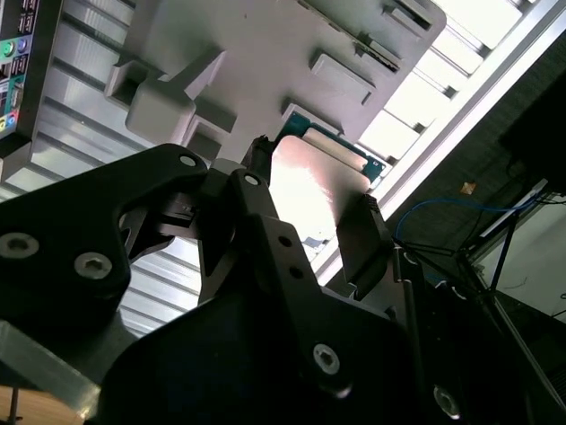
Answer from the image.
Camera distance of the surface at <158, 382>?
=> 5.5cm
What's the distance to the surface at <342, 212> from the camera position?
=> 15.6cm
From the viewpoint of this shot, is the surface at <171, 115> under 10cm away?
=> no
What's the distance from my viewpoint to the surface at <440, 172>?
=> 124.9cm
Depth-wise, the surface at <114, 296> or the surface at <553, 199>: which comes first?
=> the surface at <114, 296>
